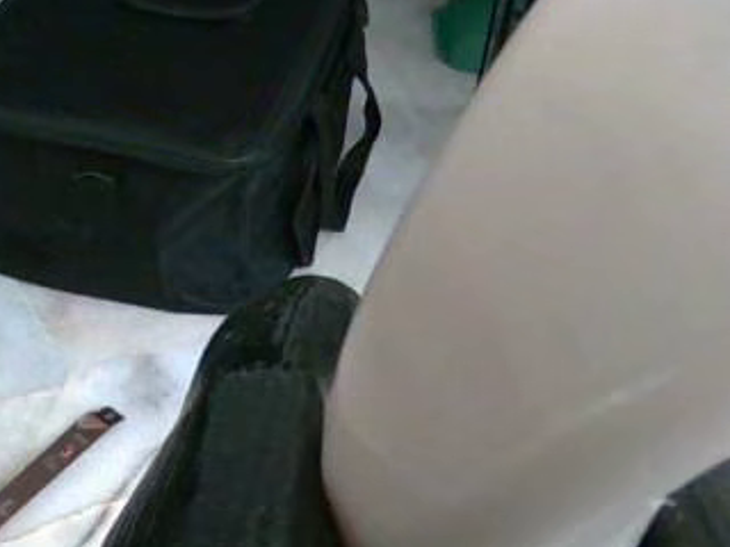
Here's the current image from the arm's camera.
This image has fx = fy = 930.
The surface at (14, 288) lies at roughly 40.0 inches from the camera.
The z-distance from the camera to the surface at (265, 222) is 36.9 inches.
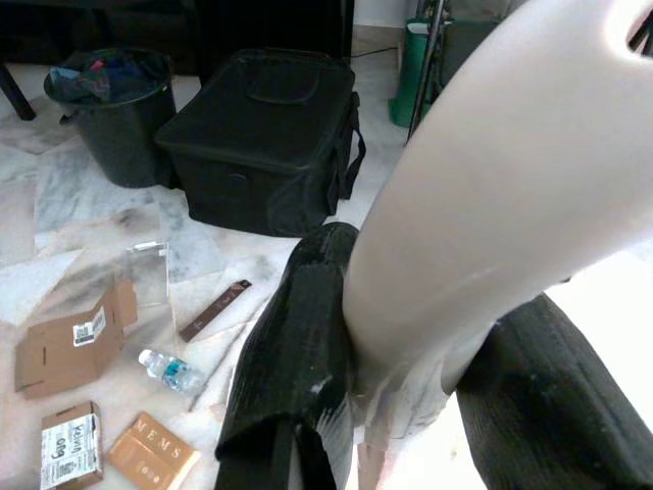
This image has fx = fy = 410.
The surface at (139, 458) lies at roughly 26.9 inches from the camera.
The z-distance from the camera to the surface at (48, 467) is 25.8 inches.
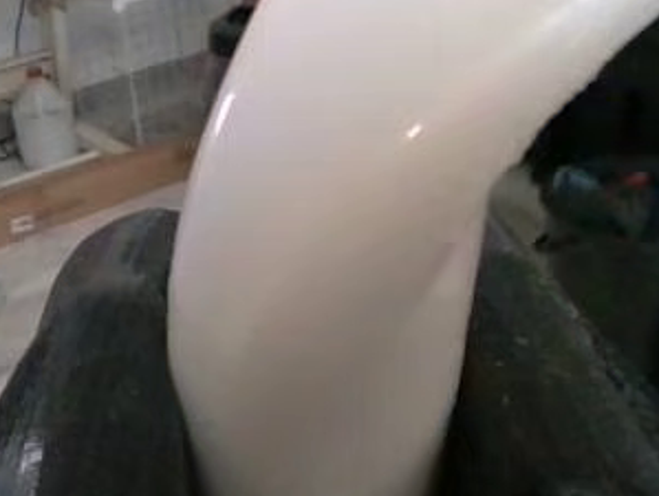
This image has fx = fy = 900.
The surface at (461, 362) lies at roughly 2.6 inches from the camera.
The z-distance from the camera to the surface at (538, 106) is 3.3 inches.
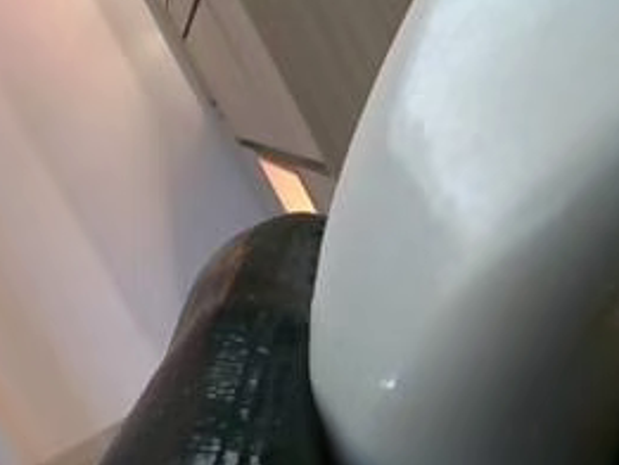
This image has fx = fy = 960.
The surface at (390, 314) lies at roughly 2.3 inches from the camera.
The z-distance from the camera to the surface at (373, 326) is 2.3 inches.
